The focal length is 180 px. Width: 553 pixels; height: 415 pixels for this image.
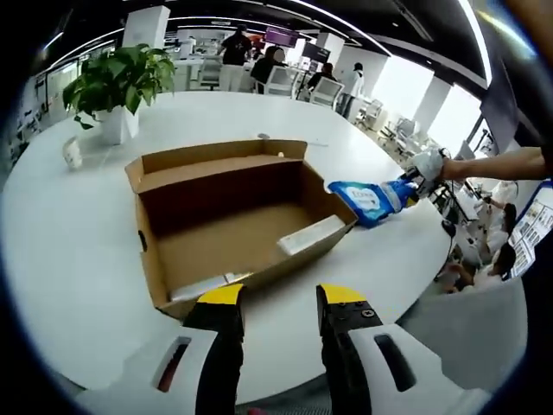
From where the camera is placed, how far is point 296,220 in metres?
0.348

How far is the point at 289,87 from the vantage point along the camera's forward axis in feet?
7.894

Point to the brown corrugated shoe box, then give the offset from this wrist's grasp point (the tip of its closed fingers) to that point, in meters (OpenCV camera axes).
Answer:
(232,217), offset (-0.086, -0.031, 0.188)

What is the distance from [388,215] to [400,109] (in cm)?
517.1

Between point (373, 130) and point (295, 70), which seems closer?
point (295, 70)

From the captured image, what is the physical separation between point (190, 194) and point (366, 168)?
23.36 inches

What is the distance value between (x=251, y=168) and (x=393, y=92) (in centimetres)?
561.2

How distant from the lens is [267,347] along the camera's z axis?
0.611 ft

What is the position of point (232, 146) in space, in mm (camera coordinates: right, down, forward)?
(-118, -137, 394)

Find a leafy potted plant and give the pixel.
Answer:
[117,86]

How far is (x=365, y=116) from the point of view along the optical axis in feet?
13.214

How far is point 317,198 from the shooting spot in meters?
0.329

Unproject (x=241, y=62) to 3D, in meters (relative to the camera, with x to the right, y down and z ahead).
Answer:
(-0.625, -2.154, 2.070)

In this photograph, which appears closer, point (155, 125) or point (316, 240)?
point (316, 240)

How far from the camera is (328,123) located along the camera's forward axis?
864 mm

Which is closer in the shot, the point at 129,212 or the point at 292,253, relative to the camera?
the point at 292,253

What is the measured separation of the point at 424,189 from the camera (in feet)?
1.273

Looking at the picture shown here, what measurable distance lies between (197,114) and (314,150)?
0.453 m

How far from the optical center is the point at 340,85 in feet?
8.146
